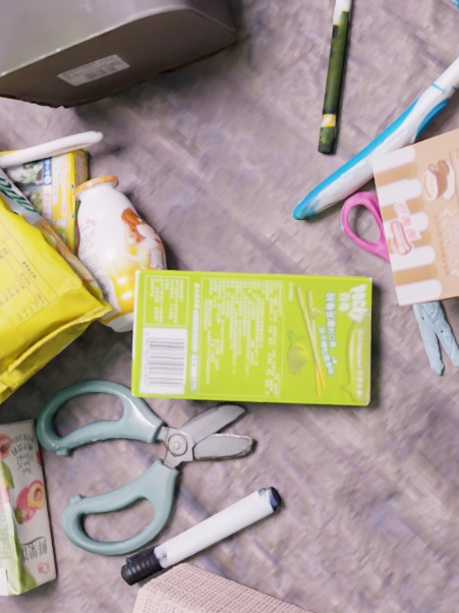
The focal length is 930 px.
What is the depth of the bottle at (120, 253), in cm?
67.2
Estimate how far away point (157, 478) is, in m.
0.671
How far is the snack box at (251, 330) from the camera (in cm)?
61.9
